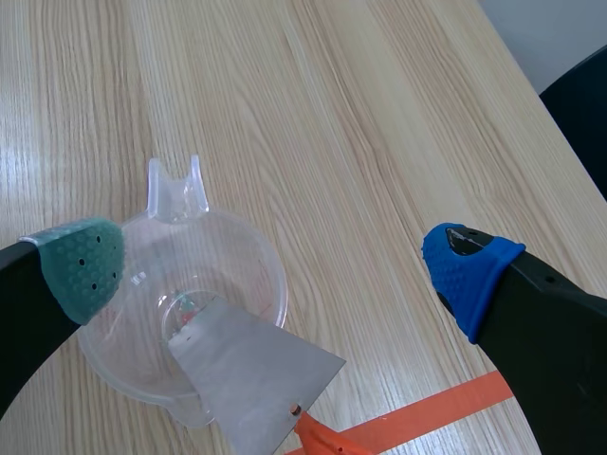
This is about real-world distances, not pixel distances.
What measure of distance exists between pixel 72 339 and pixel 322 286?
0.170 m

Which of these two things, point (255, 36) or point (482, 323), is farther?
point (255, 36)

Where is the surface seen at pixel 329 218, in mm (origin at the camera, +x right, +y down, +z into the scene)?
(16, -6, 303)

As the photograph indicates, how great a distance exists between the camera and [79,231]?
8.9 cm

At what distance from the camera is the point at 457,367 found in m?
0.273

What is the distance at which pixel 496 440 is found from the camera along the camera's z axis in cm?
25.8

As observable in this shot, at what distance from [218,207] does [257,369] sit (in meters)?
0.164

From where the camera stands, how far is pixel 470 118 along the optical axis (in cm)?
37.5

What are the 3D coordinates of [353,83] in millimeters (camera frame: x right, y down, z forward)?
(43, -140, 365)

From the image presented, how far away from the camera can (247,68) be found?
34.9 centimetres

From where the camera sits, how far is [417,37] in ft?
1.345

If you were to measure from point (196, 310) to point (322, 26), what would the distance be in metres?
0.316

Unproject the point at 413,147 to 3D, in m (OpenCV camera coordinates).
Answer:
(0.097, -0.073, 0.347)

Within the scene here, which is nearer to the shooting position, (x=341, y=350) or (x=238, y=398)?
(x=238, y=398)

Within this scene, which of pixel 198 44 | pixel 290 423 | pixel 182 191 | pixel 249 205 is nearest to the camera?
pixel 290 423

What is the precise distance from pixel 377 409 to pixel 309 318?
0.253ft

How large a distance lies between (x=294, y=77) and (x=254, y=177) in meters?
0.118

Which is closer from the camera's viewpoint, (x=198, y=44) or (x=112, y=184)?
(x=112, y=184)

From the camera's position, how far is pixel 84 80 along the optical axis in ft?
1.024

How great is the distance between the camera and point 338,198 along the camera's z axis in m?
0.312

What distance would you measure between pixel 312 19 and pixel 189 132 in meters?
0.193

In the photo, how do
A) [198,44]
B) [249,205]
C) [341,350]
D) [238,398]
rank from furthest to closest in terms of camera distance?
1. [198,44]
2. [249,205]
3. [341,350]
4. [238,398]

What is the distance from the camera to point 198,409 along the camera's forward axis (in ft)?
0.537
